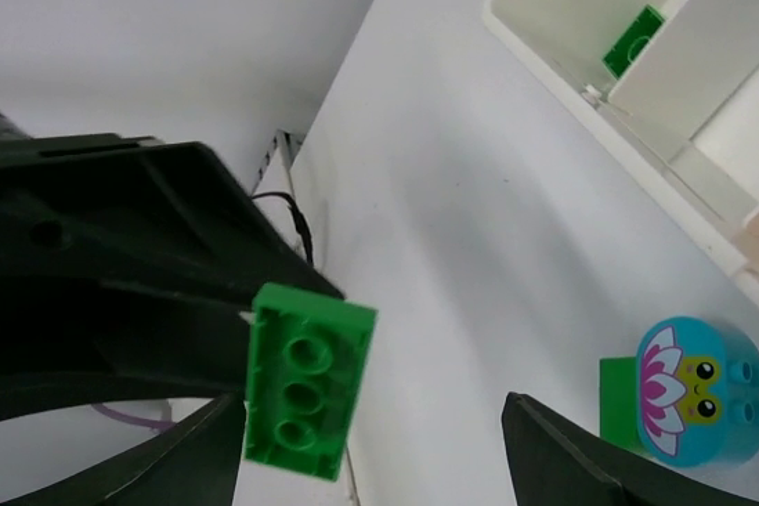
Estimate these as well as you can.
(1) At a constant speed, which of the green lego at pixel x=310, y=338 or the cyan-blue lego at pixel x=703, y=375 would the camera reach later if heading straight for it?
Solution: the cyan-blue lego
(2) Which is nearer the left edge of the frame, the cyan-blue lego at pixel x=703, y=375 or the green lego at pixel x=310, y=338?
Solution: the green lego
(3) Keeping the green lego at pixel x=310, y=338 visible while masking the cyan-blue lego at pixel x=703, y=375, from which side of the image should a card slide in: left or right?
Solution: right
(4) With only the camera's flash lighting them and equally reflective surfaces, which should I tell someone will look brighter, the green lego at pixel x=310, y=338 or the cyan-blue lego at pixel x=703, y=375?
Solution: the green lego
